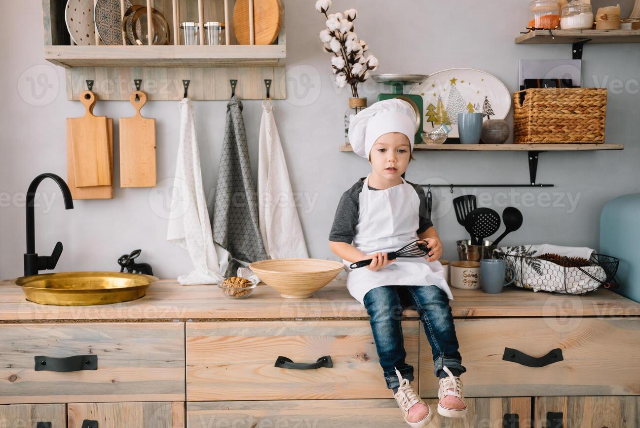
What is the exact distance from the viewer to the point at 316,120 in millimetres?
2032

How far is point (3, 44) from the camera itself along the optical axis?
1991 mm

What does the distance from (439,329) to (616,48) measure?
1.34 m

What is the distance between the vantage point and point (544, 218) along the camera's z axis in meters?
2.07

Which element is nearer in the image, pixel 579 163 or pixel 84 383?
pixel 84 383

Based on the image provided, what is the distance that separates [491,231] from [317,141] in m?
0.73

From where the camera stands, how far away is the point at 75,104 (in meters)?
2.02

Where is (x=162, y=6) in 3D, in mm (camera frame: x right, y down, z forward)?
(-569, -750, 1969)

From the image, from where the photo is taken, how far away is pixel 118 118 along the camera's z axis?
79.7 inches

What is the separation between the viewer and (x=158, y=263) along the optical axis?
6.79 ft

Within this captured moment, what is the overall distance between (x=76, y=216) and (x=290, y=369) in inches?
41.3

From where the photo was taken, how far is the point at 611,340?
1.61m

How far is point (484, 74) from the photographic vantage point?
2.01m

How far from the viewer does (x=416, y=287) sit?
1.63 m

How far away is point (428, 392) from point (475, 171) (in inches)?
34.5

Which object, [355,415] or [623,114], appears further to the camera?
[623,114]

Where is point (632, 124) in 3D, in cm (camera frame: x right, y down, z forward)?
(120, -34, 204)

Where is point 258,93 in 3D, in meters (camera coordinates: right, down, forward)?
(-0.23, -0.45, 2.01)

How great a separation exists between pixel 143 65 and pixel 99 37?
18 centimetres

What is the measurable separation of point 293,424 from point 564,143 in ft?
4.23

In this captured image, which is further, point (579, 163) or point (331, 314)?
point (579, 163)
